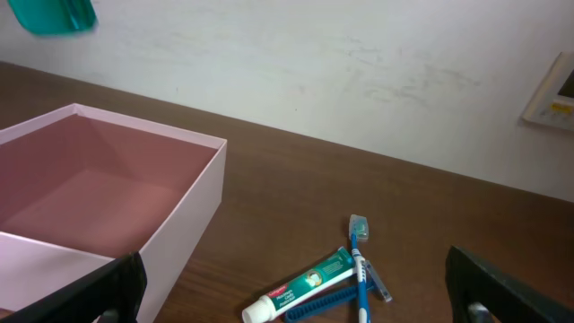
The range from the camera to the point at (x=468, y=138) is 58.4 cm.
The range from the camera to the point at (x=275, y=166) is 50.0 cm.
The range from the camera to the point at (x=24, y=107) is 51.5 cm.
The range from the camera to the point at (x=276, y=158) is 52.7 cm.
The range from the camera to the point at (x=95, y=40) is 62.4 cm.
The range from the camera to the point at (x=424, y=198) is 50.2 cm.
